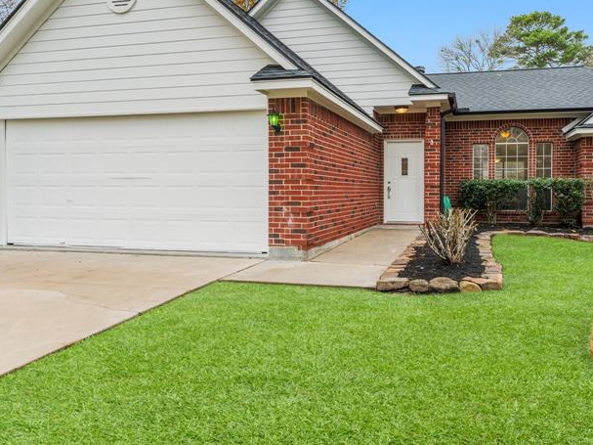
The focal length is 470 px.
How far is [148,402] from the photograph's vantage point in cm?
291

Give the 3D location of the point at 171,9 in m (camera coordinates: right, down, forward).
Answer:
(-2.02, -3.53, 7.85)

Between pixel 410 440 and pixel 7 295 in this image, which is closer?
pixel 410 440

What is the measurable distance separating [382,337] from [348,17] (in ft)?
33.1

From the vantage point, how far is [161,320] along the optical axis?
451 cm

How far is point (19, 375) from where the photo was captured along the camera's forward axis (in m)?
3.43

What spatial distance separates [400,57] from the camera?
443 inches

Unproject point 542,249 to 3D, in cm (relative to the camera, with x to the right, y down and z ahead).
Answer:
(449, 51, 801)

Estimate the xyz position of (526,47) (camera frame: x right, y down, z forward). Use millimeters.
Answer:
(14221, -10815, 26565)

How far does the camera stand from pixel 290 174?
730cm

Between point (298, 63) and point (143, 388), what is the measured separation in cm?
600

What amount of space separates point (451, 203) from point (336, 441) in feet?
39.8

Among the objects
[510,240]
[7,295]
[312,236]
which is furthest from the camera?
[510,240]

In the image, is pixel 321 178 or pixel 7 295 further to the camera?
pixel 321 178

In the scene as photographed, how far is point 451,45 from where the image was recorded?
28022 mm

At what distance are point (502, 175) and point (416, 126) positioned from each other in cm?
345

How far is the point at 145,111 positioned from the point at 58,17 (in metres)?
2.36

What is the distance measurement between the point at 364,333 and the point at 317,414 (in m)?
1.31

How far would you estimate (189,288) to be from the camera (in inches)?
225

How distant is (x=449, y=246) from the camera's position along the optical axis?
19.4 ft

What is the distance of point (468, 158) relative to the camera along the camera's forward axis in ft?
44.0

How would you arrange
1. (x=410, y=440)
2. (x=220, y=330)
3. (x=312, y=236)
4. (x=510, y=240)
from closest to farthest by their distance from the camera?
1. (x=410, y=440)
2. (x=220, y=330)
3. (x=312, y=236)
4. (x=510, y=240)

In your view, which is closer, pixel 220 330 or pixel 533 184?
pixel 220 330
